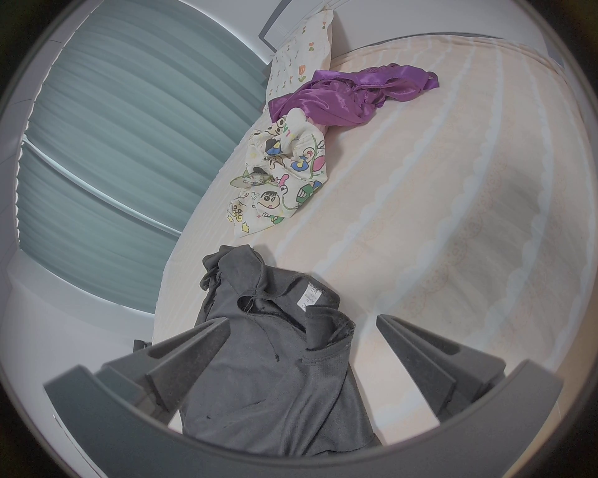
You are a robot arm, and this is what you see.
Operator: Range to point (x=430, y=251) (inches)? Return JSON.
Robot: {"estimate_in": 4.5}
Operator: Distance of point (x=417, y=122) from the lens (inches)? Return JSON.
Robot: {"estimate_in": 6.5}
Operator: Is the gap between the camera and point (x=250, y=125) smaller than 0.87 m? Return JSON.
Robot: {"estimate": false}
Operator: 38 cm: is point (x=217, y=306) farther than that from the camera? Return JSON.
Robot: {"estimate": false}
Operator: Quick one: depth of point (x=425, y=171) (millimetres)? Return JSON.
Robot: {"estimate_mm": 140}
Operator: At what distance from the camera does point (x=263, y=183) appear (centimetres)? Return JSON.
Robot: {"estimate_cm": 31.9}
